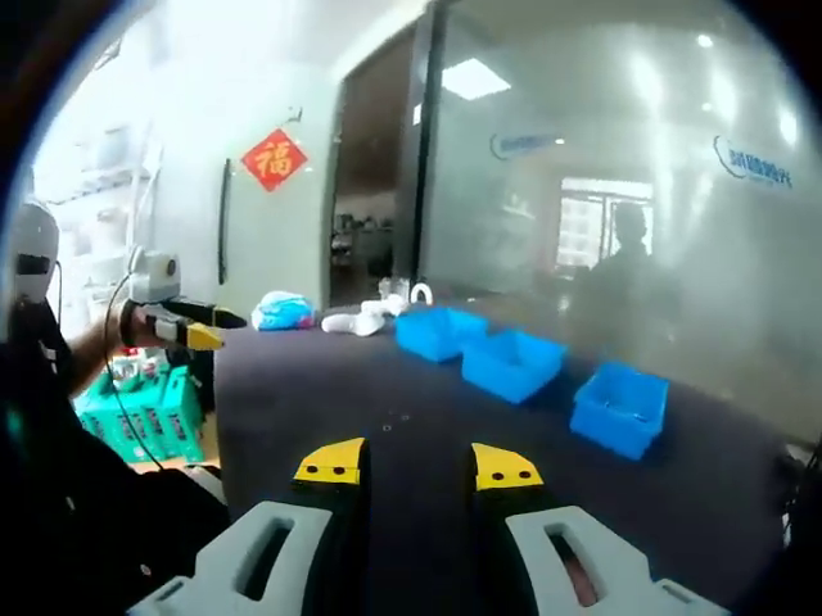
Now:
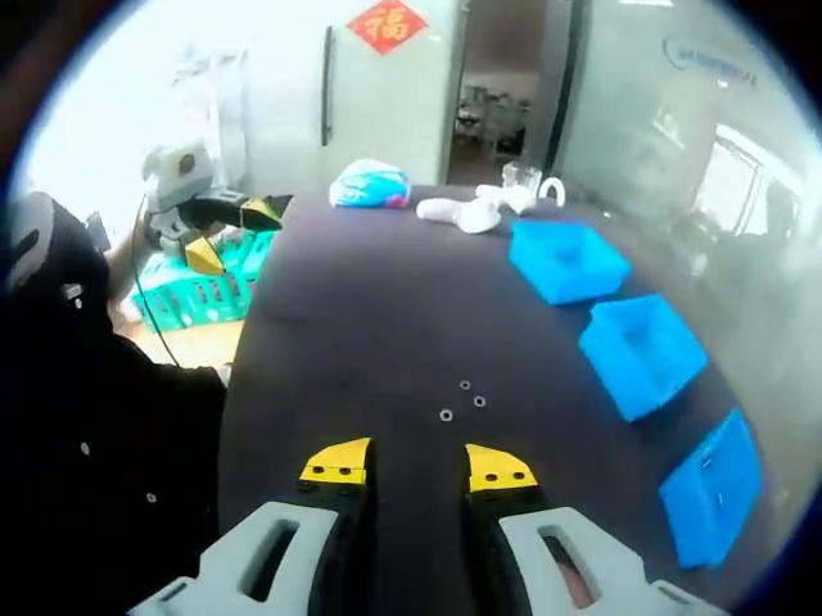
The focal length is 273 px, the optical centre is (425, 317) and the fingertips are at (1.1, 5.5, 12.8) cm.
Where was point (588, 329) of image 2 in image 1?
[466, 363]
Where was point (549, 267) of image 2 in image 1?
[429, 339]
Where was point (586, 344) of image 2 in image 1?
[469, 374]
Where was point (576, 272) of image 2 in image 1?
[449, 336]
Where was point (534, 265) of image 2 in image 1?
[418, 342]
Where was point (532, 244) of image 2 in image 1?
[413, 327]
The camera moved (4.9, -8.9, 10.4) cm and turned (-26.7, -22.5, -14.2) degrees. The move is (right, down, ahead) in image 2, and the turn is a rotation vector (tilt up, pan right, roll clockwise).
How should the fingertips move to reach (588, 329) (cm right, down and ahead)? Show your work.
In image 1: (466, 363)
Lens distortion: large, but it mostly cancels out here
Without the rotation = (466, 363) rotated by (26.7, 22.5, 14.2) degrees = (595, 256)
Parallax in y = 256 − 329 = -73 px
Pixels from centre = 256 − 317 = -61 px
Depth = (focal length × move down − pixels from centre × move ahead) / parallax = (273 × (-8.9) − (-61) × 10.4) / (-73) = (-2429.7 − (-634.4)) / (-73) = -1795.3 / (-73) = 24.6 cm
Right of the camera ≈ 16.9 cm
Down from the camera ≈ 1.2 cm
From the fingertips = (right, down, depth) − fingertips = (16.9, 1.2, 24.6) − (1.1, 5.5, 12.8) = (15.8, -4.3, 11.8) cm
Between the fingers? no
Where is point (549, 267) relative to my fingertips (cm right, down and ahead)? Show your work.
In image 1: (429, 339)
Lens distortion: too large to triangulate
Estimated depth ≈ 29.6 cm
Right of the camera ≈ 14.6 cm
Down from the camera ≈ -5.9 cm
From the fingertips = (right, down, depth) − fingertips = (14.6, -5.9, 29.6) − (1.1, 5.5, 12.8) = (13.5, -11.4, 16.8) cm
Between the fingers? no
